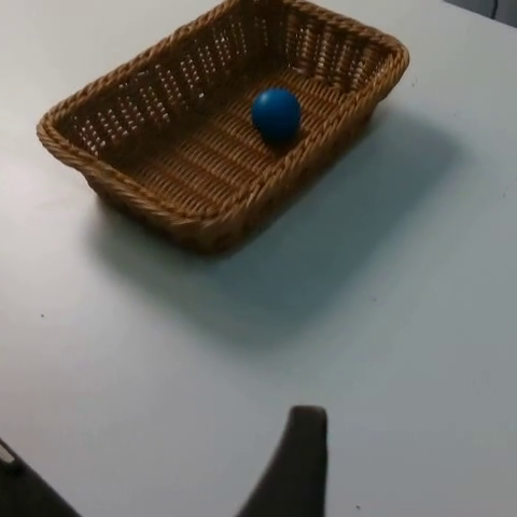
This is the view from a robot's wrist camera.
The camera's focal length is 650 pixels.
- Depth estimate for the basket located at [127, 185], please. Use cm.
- 47.6 cm
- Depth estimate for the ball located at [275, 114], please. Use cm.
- 56.9 cm
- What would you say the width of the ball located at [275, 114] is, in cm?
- 4.5 cm
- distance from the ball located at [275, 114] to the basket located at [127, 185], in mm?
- 158 mm
